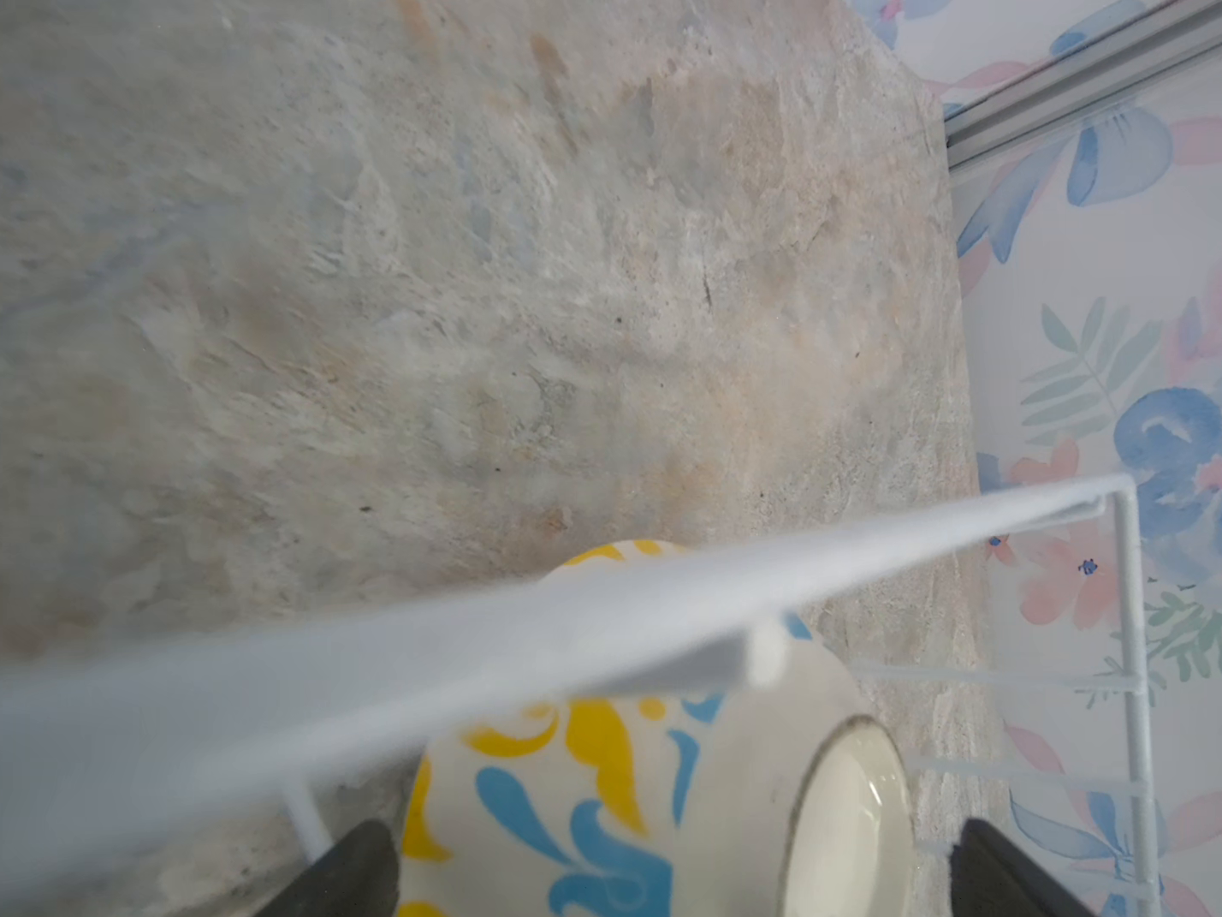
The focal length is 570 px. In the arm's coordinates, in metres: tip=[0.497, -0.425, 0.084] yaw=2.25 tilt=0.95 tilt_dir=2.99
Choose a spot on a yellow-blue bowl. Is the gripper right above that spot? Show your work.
Yellow-blue bowl: pixel (621, 841)
Spot straight below the gripper: (476, 773)
Error right in the image ≈ -0.012 m, after correcting for the viewing angle (in raw pixels, the point is right of the landing spot)
Error up in the image ≈ 0.006 m, after correcting for the viewing angle (in raw pixels, the point is below the landing spot)
Image right, in the arm's axes = (cos(yaw), sin(yaw)) = (cos(2.25), sin(2.25)) = (-0.628, 0.778)
Image up, in the arm's axes = (-sin(yaw), cos(yaw)) = (-0.778, -0.628)
Move = error right × image right + error up × image up = -0.012 × (-0.628, 0.778) + 0.006 × (-0.778, -0.628) = (0.003, -0.013) m
New position = tip + move = (0.497, -0.425) + (0.003, -0.013) = (0.500, -0.438) m
Distance to move = √(0.003² + (-0.013)²) = 0.013 m
Lined up (within 0.02 m)? 0.013 < 0.02, so yes
